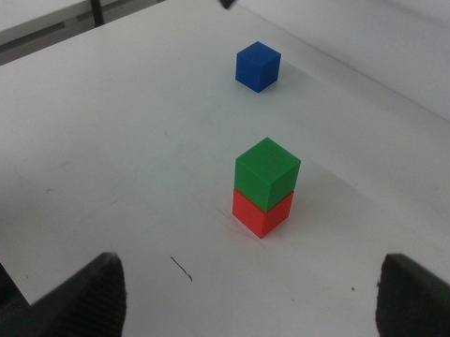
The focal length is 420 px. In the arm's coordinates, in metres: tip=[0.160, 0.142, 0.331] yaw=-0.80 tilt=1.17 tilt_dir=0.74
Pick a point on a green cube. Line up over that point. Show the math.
Green cube: at (265, 172)
Going straight down, the gripper lands: below the picture
Error right in the picture: about 0.040 m
Error up in the picture: about 0.257 m
Picture right, in the arm's axes = (cos(yaw), sin(yaw)) = (cos(-0.80), sin(-0.80)) = (0.697, -0.717)
Picture up, in the arm's axes = (-sin(yaw), cos(yaw)) = (0.717, 0.697)
Move = error right * picture right + error up * picture up = 0.040 * (0.697, -0.717) + 0.257 * (0.717, 0.697) = (0.212, 0.150) m
Goal = tip + move = (0.160, 0.142) + (0.212, 0.150) = (0.372, 0.292) m
Length of the move = sqrt(0.212^2 + 0.150^2) = 0.260 m
Already lined up (within 0.02 m)? 0.260 >= 0.02, so no
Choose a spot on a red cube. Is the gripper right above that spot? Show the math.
Red cube: at (261, 212)
Going straight down, the gripper lands: below the picture
Error right in the picture: about 0.041 m
Error up in the picture: about 0.249 m
Picture right, in the arm's axes = (cos(yaw), sin(yaw)) = (cos(-0.80), sin(-0.80)) = (0.697, -0.717)
Picture up, in the arm's axes = (-sin(yaw), cos(yaw)) = (0.717, 0.697)
Move = error right * picture right + error up * picture up = 0.041 * (0.697, -0.717) + 0.249 * (0.717, 0.697) = (0.207, 0.144) m
Goal = tip + move = (0.160, 0.142) + (0.207, 0.144) = (0.367, 0.286) m
Length of the move = sqrt(0.207^2 + 0.144^2) = 0.252 m
Lined up (within 0.02 m)? 0.252 >= 0.02, so no
